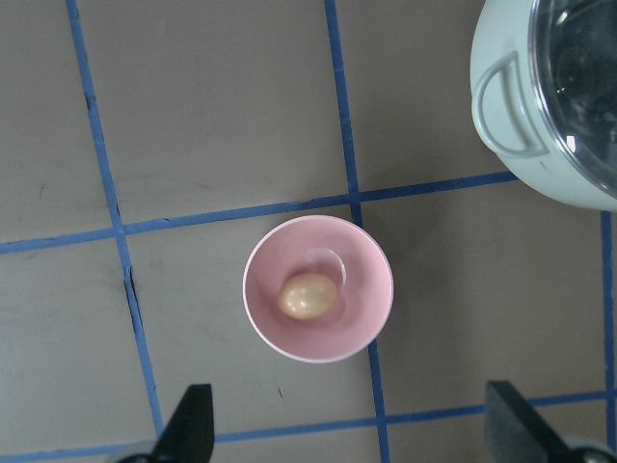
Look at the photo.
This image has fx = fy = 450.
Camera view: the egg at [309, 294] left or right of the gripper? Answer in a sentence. With the gripper as reference, the egg at [309, 294] sits to the left.
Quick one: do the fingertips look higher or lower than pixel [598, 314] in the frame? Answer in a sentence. The fingertips are lower in the frame.
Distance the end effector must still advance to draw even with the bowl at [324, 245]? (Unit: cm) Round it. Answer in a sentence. The remaining forward travel before the fingers are even with the bowl at [324, 245] is 28 cm.
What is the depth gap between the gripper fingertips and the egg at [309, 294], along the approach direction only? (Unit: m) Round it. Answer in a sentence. Looking down the gripper's axis, the fingertips are behind the egg at [309, 294] by 0.26 m.
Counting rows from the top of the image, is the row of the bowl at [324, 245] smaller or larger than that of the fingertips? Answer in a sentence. The row number is smaller for the bowl at [324, 245].
